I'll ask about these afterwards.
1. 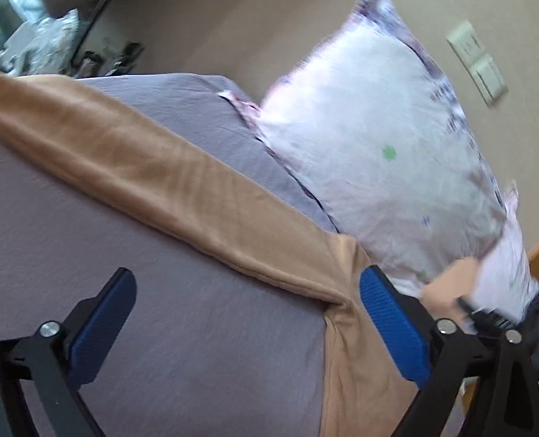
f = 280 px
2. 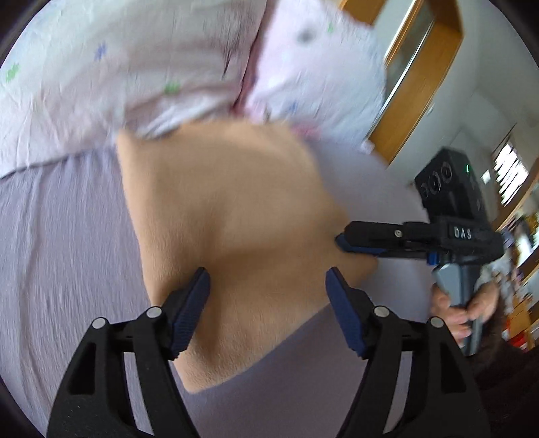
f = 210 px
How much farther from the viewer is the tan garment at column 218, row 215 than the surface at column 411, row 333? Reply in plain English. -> Seen from the camera, the tan garment at column 218, row 215 lies further off than the surface at column 411, row 333 by about 9.4 cm.
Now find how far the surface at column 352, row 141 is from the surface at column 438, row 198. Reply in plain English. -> Measured in 3D, the distance from the surface at column 438, row 198 to the surface at column 352, row 141 is 47.5 cm.
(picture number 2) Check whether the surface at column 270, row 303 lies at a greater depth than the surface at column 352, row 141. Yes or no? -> No.
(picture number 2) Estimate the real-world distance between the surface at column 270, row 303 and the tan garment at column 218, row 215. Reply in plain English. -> The direct distance between the surface at column 270, row 303 and the tan garment at column 218, row 215 works out to 7.4 cm.
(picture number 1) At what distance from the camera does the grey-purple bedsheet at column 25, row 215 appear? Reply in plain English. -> The distance from the camera to the grey-purple bedsheet at column 25, row 215 is 9.7 cm.
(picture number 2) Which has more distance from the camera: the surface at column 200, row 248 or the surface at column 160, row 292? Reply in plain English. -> Seen from the camera, of the surface at column 160, row 292 and the surface at column 200, row 248 the further one is the surface at column 200, row 248.
